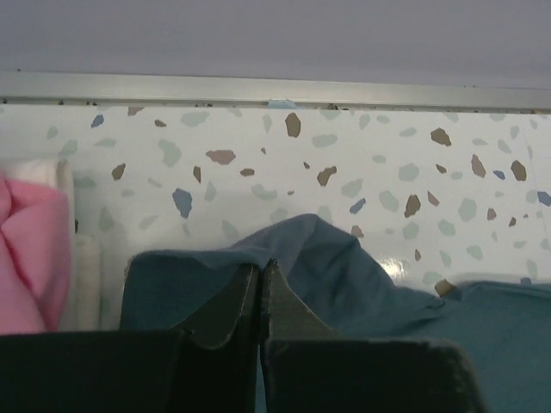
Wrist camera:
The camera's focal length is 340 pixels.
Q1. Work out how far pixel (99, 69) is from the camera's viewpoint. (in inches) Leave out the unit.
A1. 10.0

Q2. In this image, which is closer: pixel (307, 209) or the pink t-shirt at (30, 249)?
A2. pink t-shirt at (30, 249)

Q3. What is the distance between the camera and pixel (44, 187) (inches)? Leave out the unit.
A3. 6.9

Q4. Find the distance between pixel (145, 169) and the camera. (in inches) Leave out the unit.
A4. 9.3

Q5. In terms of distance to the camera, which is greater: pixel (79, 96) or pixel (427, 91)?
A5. pixel (427, 91)

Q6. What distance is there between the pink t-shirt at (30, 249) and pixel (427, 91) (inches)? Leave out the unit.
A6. 12.0

